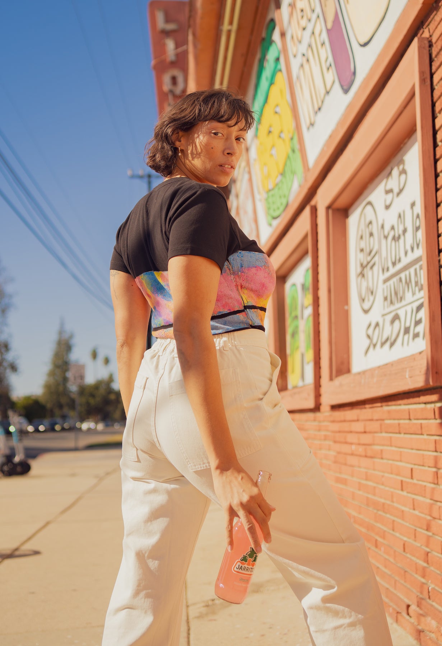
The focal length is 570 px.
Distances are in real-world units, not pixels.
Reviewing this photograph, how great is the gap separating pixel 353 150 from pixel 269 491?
2894 millimetres

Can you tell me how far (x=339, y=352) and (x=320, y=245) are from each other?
895mm

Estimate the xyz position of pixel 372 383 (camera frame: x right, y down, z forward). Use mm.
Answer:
(880, 351, 3316)

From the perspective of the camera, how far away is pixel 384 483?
318 cm

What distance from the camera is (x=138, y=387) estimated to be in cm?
163

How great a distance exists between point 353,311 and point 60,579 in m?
2.92

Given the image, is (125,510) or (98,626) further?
(98,626)

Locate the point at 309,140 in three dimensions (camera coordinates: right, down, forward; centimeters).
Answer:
(75, -155, 487)

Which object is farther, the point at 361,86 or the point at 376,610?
the point at 361,86

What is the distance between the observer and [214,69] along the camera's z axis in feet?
26.3

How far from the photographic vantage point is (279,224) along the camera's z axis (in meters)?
6.01

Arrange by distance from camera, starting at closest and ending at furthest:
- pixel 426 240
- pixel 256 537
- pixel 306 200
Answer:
pixel 256 537, pixel 426 240, pixel 306 200

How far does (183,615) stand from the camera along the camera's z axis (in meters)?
3.36

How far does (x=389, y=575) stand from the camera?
3053mm

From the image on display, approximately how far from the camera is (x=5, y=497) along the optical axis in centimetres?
875

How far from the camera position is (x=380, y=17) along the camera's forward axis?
3248mm

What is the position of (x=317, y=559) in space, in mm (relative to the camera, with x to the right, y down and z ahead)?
(242, 595, 1441)

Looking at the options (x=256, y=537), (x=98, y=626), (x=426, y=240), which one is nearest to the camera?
(x=256, y=537)

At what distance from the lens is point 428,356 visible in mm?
2473

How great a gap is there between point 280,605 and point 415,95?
2.84 m

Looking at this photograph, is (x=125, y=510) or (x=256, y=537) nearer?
(x=256, y=537)

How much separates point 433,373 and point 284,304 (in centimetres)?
441

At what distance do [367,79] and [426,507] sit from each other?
246 cm
